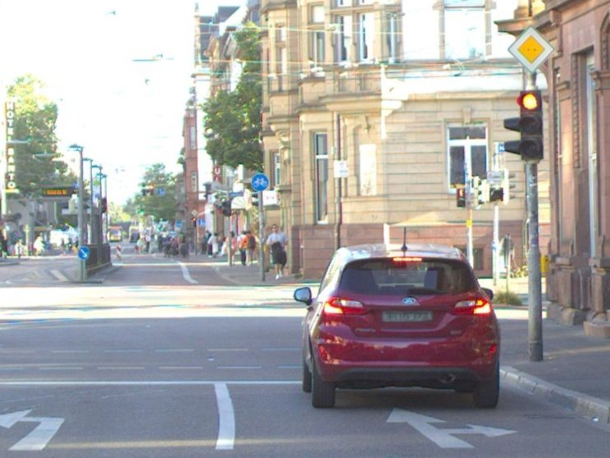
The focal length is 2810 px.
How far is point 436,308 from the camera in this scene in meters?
24.6

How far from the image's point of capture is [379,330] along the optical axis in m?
24.7

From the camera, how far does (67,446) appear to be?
2052 cm

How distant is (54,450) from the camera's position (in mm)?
20452

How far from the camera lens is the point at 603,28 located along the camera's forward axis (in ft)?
130

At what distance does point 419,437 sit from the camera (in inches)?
857

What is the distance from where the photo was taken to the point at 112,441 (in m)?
21.4

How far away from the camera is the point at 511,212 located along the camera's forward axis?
73.6m

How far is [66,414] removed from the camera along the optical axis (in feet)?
80.9
